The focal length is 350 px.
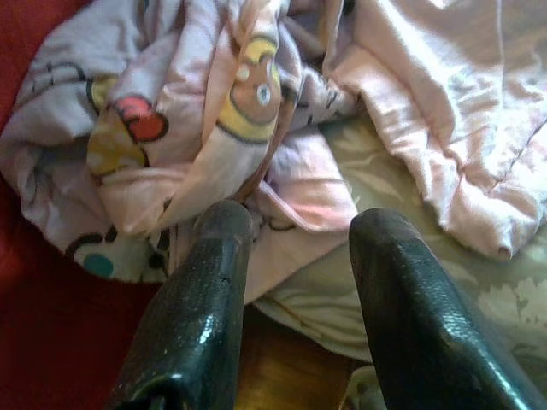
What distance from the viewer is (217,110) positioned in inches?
9.23

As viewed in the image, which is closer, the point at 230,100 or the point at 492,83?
the point at 230,100

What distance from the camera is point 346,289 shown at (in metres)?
0.30

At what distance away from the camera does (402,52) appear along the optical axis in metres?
0.29

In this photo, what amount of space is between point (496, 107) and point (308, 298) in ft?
0.78

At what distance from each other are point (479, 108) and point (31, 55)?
1.249 feet

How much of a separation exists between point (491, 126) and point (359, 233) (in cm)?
26.0

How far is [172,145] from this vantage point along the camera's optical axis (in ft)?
0.76

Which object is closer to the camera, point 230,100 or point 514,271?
point 230,100

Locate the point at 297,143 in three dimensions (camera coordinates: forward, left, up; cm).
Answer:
(28.3, -1.9, 5.2)

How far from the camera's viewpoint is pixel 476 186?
265mm

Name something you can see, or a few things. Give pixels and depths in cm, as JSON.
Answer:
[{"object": "hanging blanket folds", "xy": [232, 112], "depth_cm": 20.7}]

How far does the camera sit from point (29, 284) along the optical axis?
31.0 centimetres

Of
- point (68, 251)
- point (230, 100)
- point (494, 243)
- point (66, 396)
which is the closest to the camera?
point (230, 100)

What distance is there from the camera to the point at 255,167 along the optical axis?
228 mm

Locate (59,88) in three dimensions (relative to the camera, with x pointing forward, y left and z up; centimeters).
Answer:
(27.2, 17.2, 9.5)

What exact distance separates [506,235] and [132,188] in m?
0.27

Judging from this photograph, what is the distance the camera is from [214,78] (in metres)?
0.24
